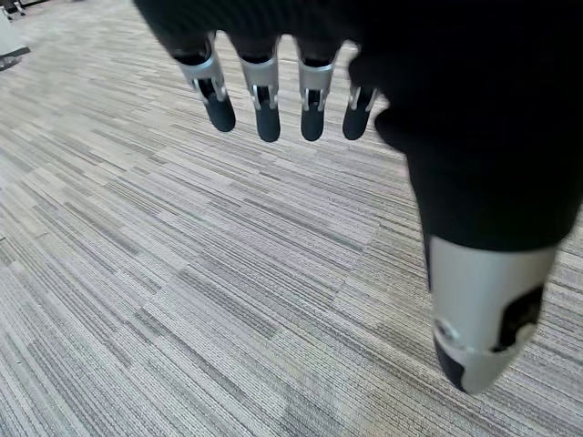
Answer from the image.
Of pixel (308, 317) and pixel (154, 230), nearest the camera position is pixel (308, 317).
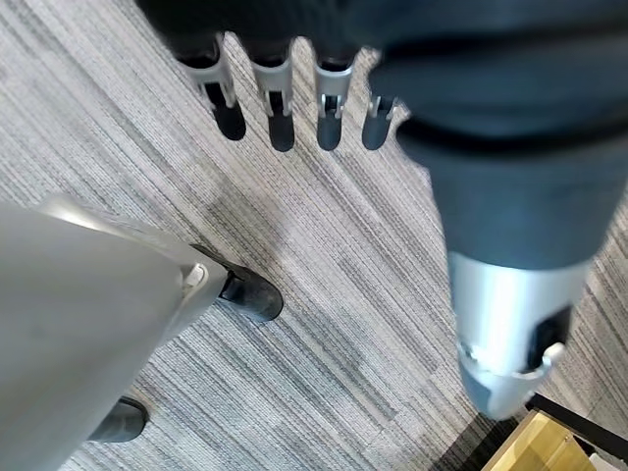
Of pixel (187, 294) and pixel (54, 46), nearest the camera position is pixel (187, 294).
